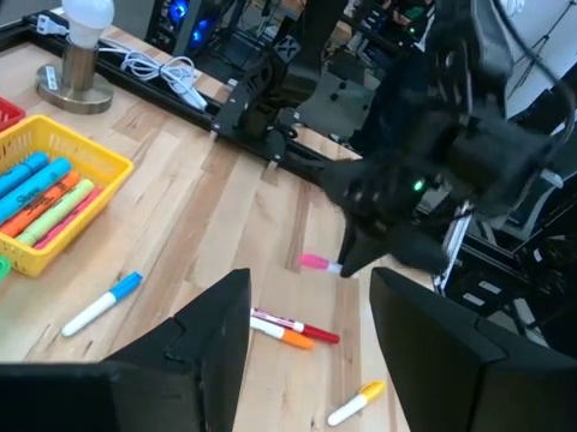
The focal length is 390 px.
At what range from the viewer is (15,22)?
55.7cm

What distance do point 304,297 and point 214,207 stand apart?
16.5 centimetres

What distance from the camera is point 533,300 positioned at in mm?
758

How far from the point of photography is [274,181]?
0.618m

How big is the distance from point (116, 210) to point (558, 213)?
2141 millimetres

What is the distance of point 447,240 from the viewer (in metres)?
0.647

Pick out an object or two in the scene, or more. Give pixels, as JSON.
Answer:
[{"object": "pink marker", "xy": [315, 261]}]

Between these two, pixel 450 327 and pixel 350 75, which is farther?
pixel 350 75

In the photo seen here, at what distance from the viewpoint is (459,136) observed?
343 mm

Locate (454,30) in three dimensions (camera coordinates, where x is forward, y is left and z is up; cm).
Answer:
(34.5, -14.6, 16.3)

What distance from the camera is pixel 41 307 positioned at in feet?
1.058

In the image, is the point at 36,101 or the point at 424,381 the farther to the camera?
the point at 36,101

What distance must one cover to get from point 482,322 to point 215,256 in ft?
1.309

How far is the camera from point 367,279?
557mm

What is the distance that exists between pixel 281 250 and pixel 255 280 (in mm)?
73

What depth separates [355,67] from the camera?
3.492 meters

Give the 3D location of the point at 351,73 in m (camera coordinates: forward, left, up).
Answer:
(3.519, -0.564, 1.280)

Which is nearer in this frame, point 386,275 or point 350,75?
point 386,275
